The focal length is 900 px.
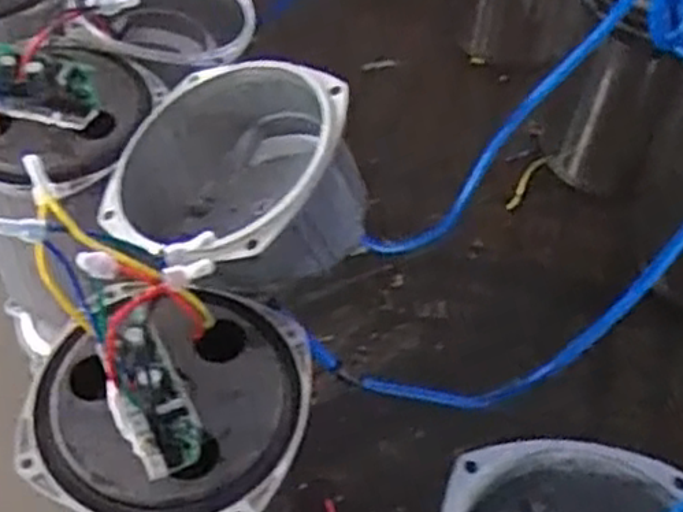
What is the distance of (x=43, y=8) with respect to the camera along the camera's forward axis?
627mm

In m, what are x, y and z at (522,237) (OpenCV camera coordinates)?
(0.166, -0.017, 0.831)

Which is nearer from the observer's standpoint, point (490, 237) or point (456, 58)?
point (490, 237)

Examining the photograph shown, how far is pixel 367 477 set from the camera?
68.5 cm

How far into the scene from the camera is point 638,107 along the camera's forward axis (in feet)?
2.57

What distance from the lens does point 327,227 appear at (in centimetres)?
47.6

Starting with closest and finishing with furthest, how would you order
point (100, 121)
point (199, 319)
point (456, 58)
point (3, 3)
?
point (199, 319), point (100, 121), point (3, 3), point (456, 58)

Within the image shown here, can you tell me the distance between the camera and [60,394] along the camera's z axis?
0.44 metres

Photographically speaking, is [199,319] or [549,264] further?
[549,264]

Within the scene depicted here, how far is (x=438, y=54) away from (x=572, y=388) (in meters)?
0.42

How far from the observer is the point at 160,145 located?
0.55 m

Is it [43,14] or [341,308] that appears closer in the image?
[43,14]

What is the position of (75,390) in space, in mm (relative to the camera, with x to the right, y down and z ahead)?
(-131, 66, 448)

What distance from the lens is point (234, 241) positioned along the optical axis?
442mm

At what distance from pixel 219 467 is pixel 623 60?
508mm

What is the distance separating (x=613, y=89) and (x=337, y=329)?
0.32 m

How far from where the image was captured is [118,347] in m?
0.45

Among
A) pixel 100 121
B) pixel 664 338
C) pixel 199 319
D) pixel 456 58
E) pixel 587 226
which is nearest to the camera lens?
pixel 199 319

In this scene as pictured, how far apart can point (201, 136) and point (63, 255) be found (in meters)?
0.15

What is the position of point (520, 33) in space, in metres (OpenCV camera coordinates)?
(0.194, -0.241, 0.964)

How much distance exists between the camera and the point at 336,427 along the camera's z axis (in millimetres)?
710

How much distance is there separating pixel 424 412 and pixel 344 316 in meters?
0.10

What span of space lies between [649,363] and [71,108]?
0.50 m
